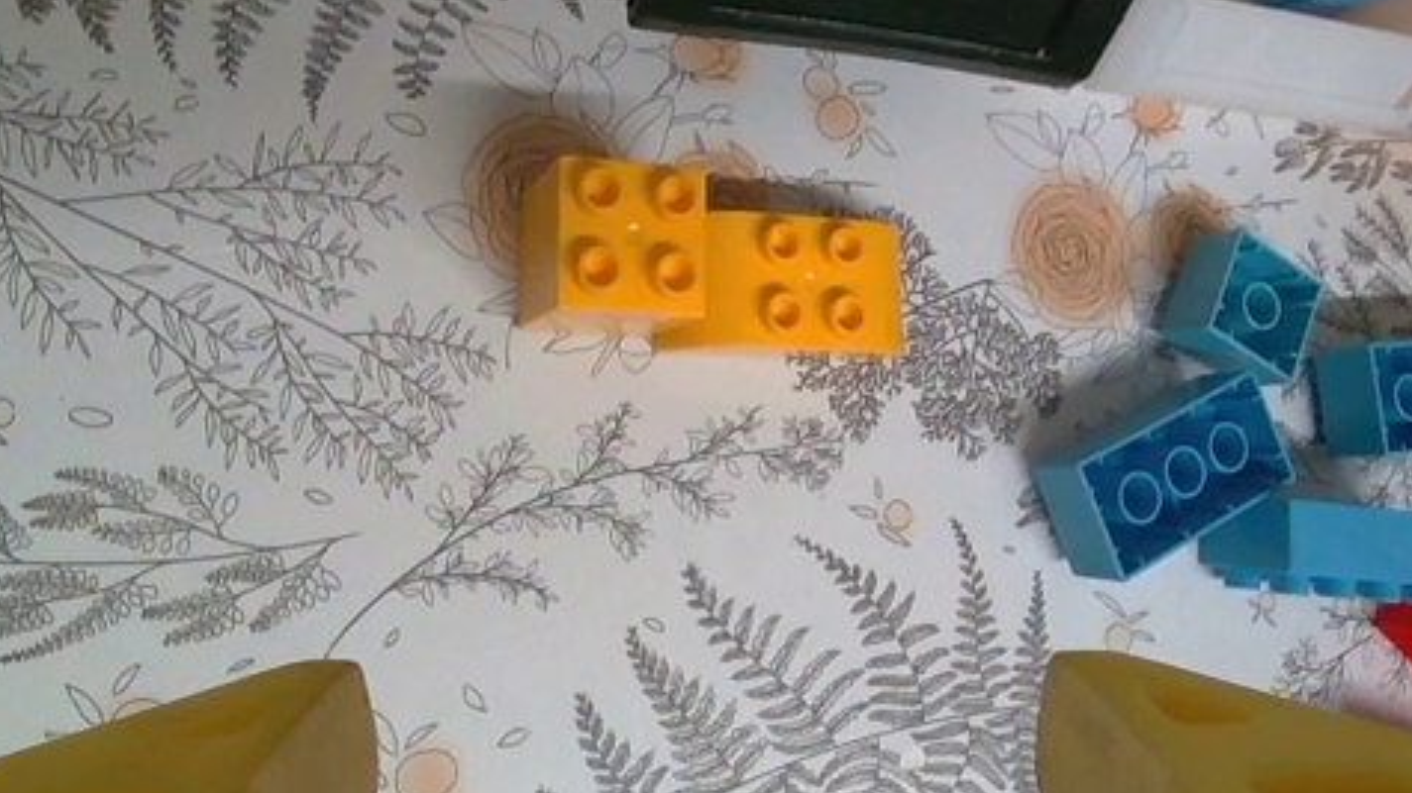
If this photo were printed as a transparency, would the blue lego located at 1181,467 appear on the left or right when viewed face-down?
Left.
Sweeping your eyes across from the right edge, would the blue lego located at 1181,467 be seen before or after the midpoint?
Before.
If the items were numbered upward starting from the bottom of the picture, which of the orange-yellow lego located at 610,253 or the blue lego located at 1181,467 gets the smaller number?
The blue lego.
